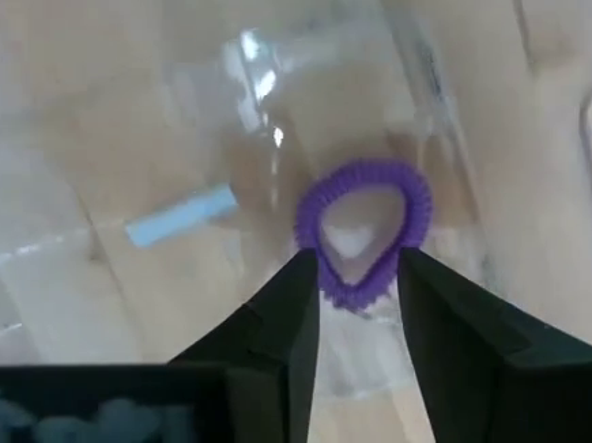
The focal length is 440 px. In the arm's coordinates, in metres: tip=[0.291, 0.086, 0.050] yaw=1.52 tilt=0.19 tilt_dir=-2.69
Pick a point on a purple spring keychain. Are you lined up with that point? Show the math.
Purple spring keychain: pixel (365, 233)
Going straight down, the gripper lands at: (367, 212)
Gap right in the picture ≈ -0.002 m
Gap up in the picture ≈ -0.008 m
Picture right, in the arm's axes = (cos(yaw), sin(yaw)) = (cos(1.52), sin(1.52)) = (0.051, 0.999)
Picture up, in the arm's axes = (-sin(yaw), cos(yaw)) = (-0.999, 0.051)
Move = gap right · picture right + gap up · picture up = -0.002 · (0.051, 0.999) + (-0.008) · (-0.999, 0.051) = (0.008, -0.002) m
Target = tip + move = (0.291, 0.086) + (0.008, -0.002) = (0.299, 0.084) m
Distance to move = √(0.008² + (-0.002)²) = 0.008 m
Lined up (within 0.02 m)? 0.008 < 0.02, so yes
